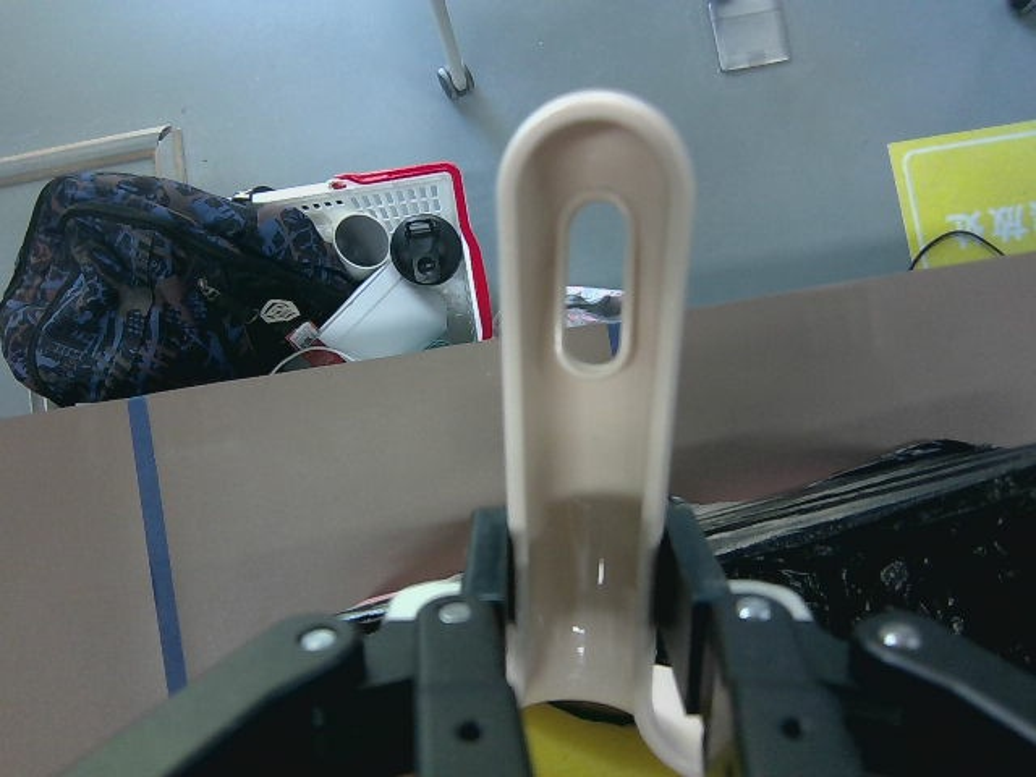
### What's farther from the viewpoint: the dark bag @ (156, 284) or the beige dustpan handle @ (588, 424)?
The dark bag

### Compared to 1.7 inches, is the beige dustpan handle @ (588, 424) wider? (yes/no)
No

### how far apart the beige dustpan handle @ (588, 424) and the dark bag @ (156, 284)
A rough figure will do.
95 centimeters

